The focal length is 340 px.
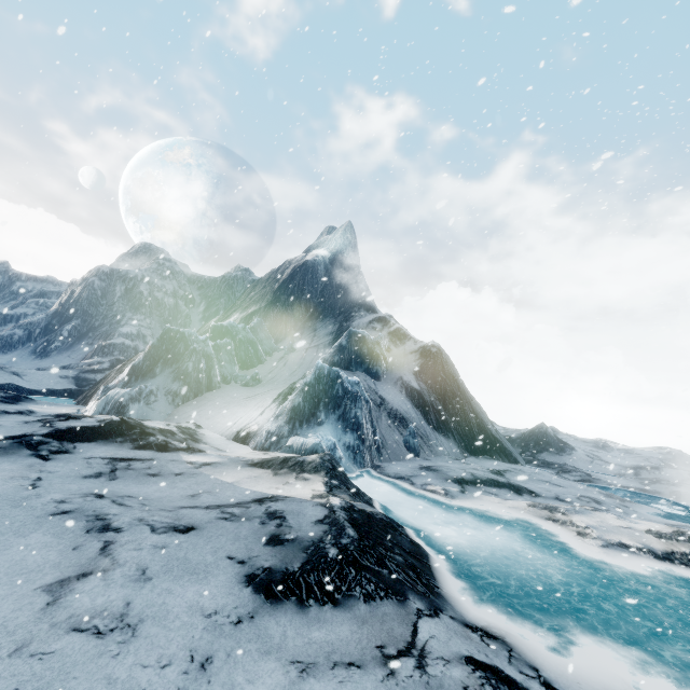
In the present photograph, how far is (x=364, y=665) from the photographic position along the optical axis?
485cm

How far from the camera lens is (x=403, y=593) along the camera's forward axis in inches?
259

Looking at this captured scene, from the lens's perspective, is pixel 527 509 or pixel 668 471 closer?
pixel 527 509

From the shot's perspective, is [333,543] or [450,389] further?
[450,389]

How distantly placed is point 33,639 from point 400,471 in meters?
16.7

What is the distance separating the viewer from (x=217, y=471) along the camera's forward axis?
13.1m

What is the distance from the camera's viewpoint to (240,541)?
7.49 m

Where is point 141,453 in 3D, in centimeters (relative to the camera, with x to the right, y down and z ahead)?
(-794, 423, 1348)

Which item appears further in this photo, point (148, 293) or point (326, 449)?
point (148, 293)

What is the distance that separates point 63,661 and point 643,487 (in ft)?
114

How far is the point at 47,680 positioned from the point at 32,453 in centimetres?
1030

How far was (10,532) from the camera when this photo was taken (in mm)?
6938

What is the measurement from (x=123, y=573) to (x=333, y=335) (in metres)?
35.9

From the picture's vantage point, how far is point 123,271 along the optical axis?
69.9 metres

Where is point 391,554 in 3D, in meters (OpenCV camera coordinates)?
(1.04, 4.67, 7.68)

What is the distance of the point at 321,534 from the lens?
7.78 m

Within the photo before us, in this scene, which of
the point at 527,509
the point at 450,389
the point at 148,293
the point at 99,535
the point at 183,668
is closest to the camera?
the point at 183,668

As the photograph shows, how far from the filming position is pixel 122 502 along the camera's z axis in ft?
29.3

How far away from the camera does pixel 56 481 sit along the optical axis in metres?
9.80

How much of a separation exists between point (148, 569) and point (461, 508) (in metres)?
12.4

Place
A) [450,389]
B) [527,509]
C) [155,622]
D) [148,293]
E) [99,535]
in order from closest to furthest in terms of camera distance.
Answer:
1. [155,622]
2. [99,535]
3. [527,509]
4. [450,389]
5. [148,293]

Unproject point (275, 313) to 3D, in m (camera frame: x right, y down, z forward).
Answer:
(-9.00, -4.12, 44.66)

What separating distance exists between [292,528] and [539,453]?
3854 cm
